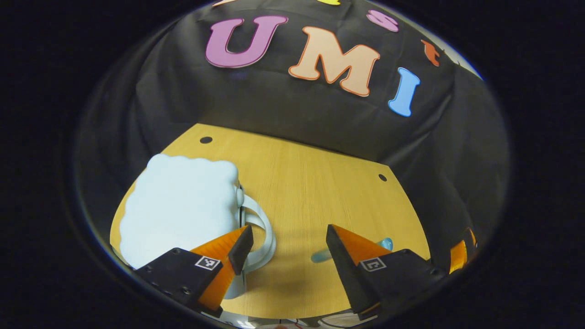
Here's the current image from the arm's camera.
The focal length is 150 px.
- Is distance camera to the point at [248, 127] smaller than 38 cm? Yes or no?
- no
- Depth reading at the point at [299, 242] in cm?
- 30.1 cm
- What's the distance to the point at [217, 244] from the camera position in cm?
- 9.6 cm
